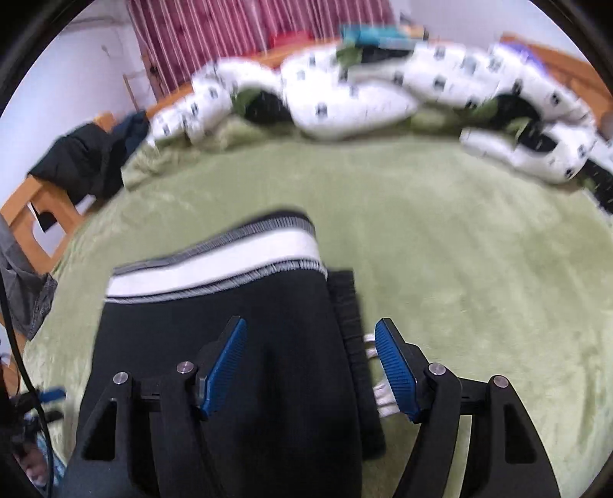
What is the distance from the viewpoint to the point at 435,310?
0.192 meters

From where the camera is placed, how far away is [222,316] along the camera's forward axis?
0.487 ft

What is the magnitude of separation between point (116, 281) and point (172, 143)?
58.1cm

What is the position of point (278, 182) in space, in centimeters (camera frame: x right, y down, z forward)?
(-5.8, -14.1, 40.4)

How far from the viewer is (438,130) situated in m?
0.410

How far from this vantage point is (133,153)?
2.499ft

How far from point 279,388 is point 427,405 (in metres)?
0.074

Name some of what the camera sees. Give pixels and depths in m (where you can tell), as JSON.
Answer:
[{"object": "drawstring", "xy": [385, 397], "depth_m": 0.153}, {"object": "jacket", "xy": [88, 161]}]

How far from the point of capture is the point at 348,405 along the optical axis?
101 mm

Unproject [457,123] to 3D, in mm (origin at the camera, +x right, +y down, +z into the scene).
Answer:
(322, -302, 382)

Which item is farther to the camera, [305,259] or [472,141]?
[472,141]

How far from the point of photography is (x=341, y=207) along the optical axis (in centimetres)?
32.1

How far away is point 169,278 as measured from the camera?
0.186 meters

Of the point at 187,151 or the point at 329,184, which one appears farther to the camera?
the point at 187,151

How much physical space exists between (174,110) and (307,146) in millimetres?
465

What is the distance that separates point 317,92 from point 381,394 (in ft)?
1.885

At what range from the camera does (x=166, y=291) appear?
17.8 cm
